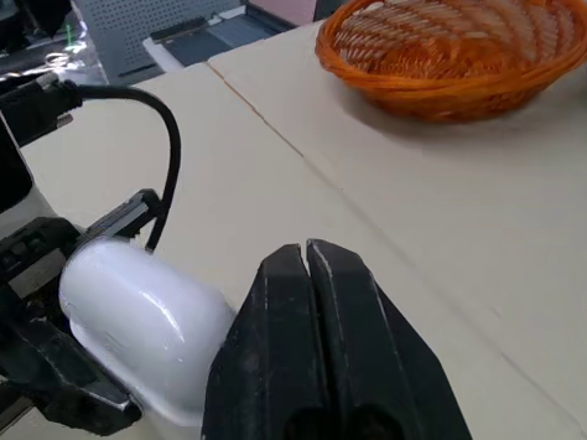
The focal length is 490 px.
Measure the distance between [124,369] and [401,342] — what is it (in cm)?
5.5

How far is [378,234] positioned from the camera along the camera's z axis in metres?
0.39

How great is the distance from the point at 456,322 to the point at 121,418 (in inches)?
10.73

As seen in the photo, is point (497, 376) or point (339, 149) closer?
point (497, 376)

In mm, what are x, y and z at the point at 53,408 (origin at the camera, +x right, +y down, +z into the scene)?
(-56, 44, 110)

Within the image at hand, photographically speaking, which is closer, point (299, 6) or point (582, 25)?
point (582, 25)

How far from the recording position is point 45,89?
6.54 inches

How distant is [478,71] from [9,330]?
1.710 ft

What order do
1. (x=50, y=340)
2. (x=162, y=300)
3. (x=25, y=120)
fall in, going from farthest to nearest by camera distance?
1. (x=25, y=120)
2. (x=50, y=340)
3. (x=162, y=300)

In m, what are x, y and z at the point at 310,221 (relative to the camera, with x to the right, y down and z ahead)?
(0.014, 0.001, 0.415)

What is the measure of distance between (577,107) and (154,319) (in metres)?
0.52

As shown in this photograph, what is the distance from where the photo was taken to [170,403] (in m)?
0.08

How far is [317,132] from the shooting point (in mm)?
513

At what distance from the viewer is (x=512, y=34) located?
562 millimetres

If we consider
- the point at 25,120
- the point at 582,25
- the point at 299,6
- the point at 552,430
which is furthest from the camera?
the point at 299,6

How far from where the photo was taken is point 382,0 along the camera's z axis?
59.7 centimetres

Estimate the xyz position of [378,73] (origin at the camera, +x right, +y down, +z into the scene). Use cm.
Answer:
(9.8, -16.9, 56.4)

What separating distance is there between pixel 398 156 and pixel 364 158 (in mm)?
31

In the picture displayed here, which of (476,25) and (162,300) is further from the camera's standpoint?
(476,25)

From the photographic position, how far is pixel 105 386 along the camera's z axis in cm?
9.9

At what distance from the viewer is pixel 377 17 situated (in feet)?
1.96

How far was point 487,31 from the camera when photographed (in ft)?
1.91

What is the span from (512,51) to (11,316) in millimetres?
570
